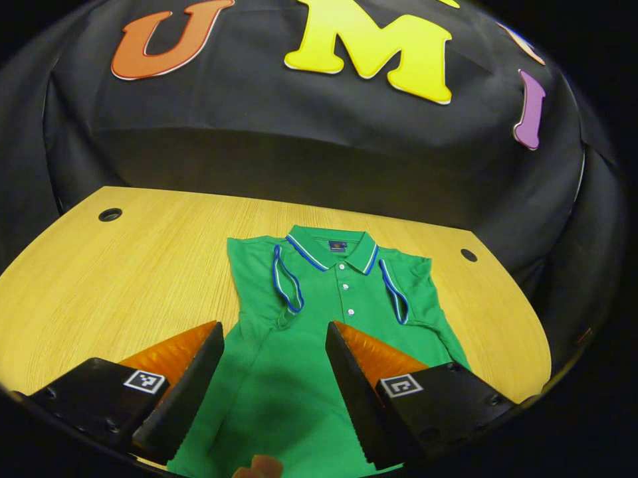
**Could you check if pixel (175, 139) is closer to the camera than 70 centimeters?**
Yes.

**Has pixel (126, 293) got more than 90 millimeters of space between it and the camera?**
Yes.

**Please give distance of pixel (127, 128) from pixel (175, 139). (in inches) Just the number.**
5.1

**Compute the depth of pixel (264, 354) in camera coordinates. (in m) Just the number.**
0.188

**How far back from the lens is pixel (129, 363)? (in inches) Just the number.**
2.0

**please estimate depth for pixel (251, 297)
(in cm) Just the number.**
24.9

